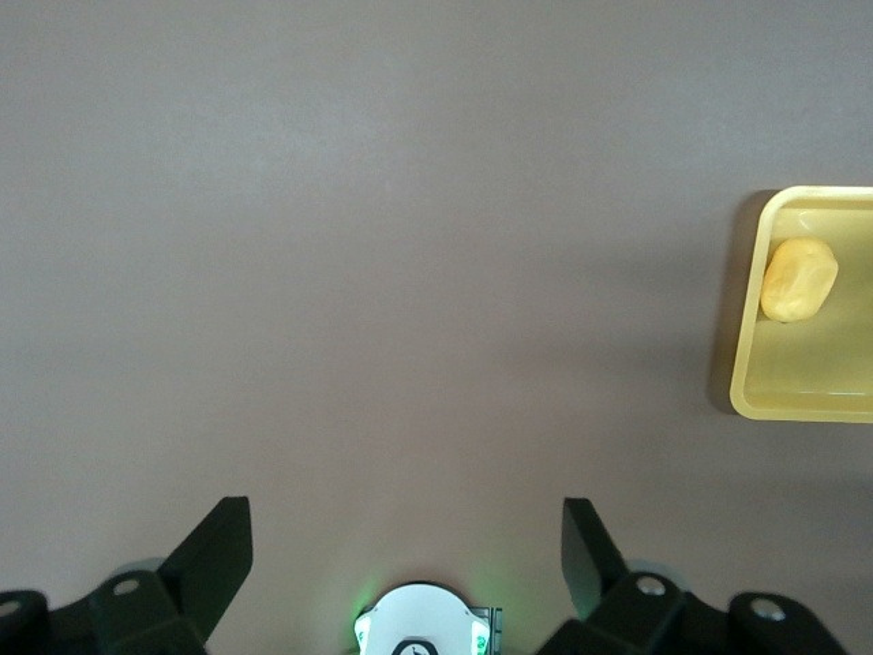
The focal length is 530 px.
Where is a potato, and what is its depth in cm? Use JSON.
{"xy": [798, 277], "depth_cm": 52.9}
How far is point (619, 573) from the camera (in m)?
0.114
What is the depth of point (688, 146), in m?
0.538
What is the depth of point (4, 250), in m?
0.613
